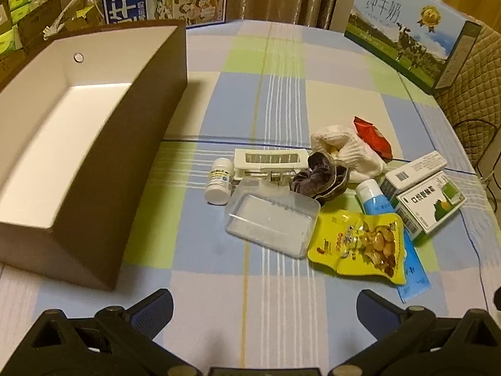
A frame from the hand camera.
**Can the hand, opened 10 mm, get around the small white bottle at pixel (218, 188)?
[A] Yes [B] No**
B

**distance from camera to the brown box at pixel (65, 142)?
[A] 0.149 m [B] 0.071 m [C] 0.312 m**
C

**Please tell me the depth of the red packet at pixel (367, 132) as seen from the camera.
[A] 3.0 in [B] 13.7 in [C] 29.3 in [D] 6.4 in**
B

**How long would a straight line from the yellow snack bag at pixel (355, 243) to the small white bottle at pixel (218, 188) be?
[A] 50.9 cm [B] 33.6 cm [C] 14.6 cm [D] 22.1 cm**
C

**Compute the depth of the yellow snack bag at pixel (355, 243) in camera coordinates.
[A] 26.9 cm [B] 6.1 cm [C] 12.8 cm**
A

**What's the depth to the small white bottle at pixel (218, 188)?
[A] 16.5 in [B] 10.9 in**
B

